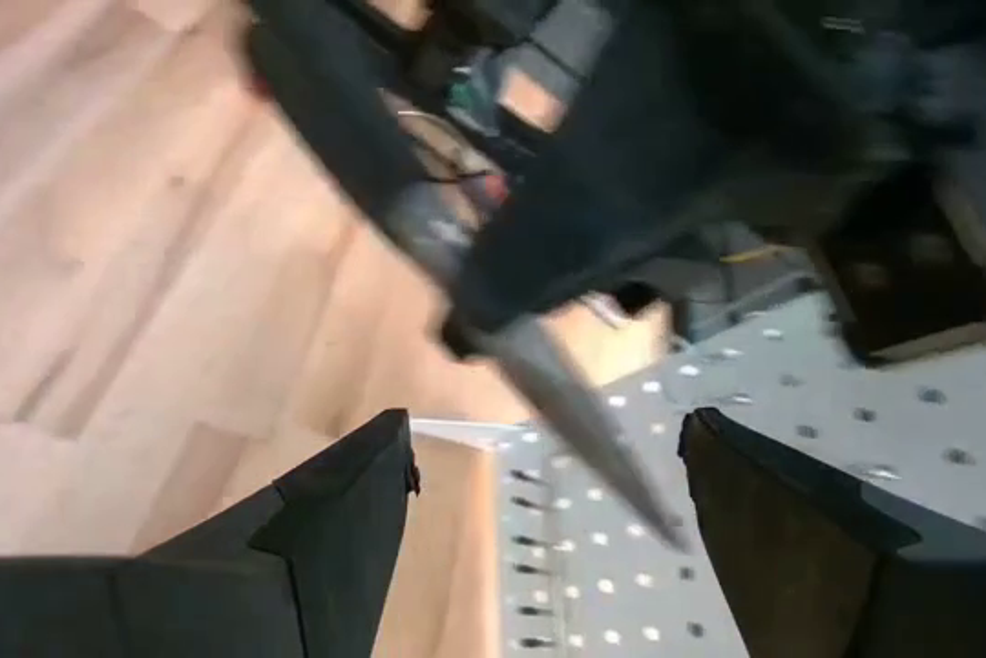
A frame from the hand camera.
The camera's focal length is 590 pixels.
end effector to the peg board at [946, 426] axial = 0.104 meters
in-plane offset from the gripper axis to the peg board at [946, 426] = 0.163 meters right, 0.059 meters down
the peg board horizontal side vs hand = Right
